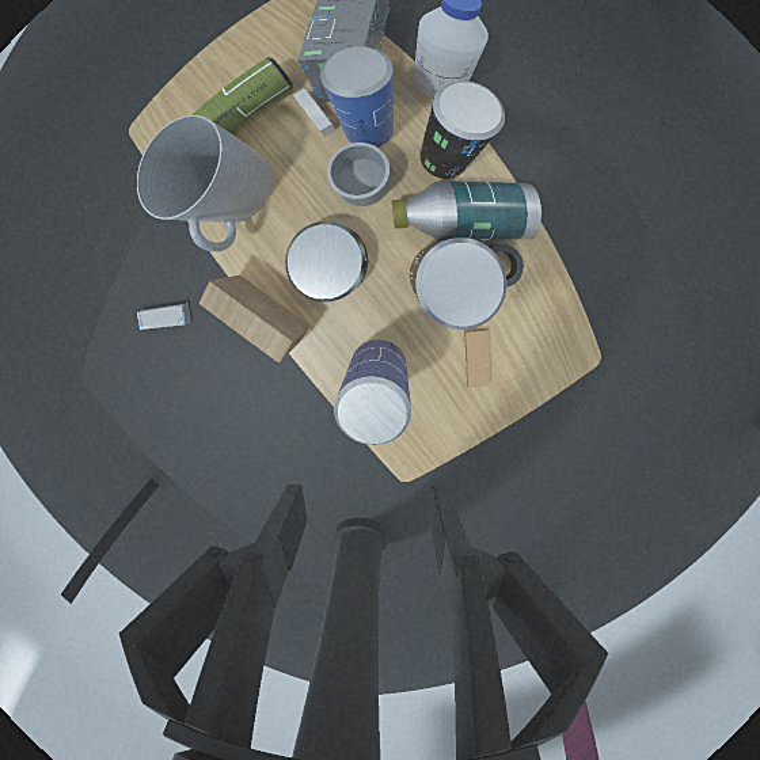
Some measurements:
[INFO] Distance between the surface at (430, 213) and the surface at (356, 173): 10 centimetres
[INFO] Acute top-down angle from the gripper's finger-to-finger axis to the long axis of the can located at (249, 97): 30 deg
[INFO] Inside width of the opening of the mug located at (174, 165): 9 centimetres
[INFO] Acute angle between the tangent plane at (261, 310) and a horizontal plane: 89 deg
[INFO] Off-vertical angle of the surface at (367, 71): 90 deg
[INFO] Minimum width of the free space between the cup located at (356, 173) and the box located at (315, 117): 4 centimetres
